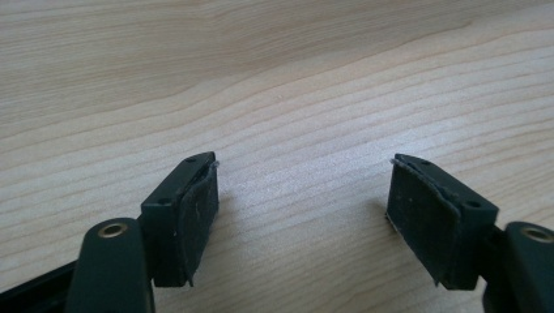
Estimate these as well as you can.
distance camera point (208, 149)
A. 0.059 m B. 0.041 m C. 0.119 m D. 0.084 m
C
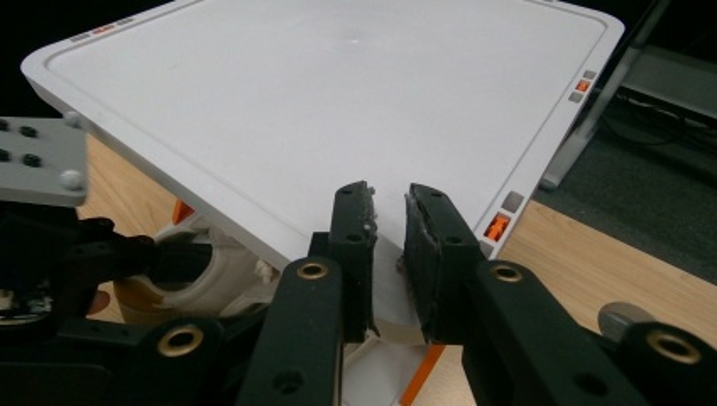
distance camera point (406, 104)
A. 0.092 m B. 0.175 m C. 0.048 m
B
